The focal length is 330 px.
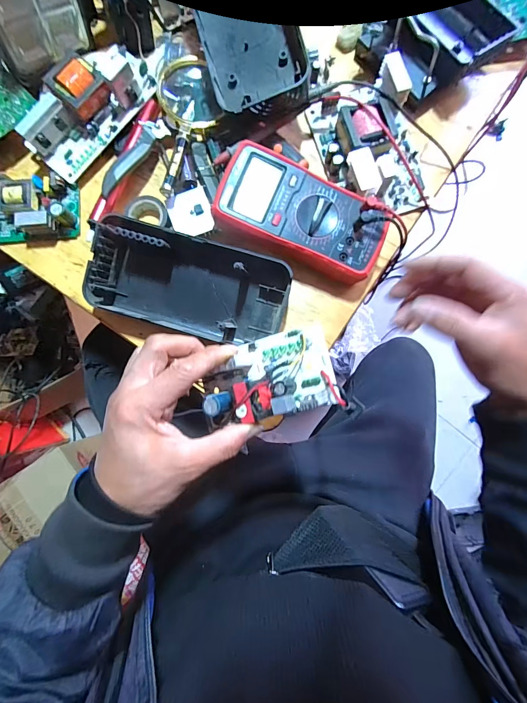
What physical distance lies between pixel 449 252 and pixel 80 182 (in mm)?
1014

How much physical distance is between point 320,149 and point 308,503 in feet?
1.467

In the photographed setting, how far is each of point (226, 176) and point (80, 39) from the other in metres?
0.274

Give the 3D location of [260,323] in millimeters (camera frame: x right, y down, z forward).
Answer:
(-3, -32, 380)

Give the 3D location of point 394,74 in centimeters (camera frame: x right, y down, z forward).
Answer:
(13.8, -29.2, 35.1)

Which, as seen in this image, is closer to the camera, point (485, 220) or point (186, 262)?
point (186, 262)

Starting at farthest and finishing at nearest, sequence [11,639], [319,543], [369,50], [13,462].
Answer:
1. [13,462]
2. [369,50]
3. [319,543]
4. [11,639]

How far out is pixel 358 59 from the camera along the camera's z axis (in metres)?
0.414

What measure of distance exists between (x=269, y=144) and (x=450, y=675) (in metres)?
0.499

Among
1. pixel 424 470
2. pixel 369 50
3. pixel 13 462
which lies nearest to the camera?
pixel 369 50

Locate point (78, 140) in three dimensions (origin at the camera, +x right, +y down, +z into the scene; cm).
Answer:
(-21.8, -24.9, 39.3)

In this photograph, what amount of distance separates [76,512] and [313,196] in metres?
0.353

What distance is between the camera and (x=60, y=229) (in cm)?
39.8

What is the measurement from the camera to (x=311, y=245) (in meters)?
0.352

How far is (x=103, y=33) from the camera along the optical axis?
0.425m

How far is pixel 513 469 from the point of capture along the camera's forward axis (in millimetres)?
317

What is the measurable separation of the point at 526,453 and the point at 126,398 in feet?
1.166

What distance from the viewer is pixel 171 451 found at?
0.777 ft

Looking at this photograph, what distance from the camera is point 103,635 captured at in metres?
0.252

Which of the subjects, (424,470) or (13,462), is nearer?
(424,470)

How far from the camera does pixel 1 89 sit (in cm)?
38.3

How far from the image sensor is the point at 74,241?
398 mm

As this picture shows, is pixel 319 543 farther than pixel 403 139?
No
